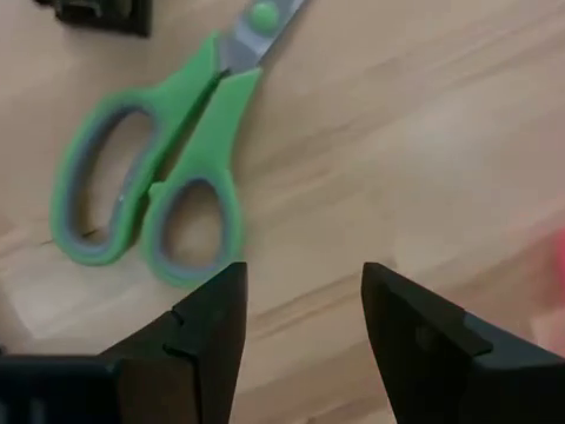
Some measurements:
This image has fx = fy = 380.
Q: Distance of the point at (193, 63) from the lens, in cm?
A: 14.6
Q: Camera-wise, the point at (224, 34) or the point at (241, 398), which is closer?
A: point at (224, 34)
Q: How far back is the point at (68, 249) relative to the point at (226, 359), as seen by the camera, in cm?
A: 7.8
Q: Compute the norm of the vector from the point at (193, 63) to the point at (174, 132). Give it in cm.
A: 2.8
Q: At what distance from the camera does the point at (134, 111) appear, in cm?
A: 15.7
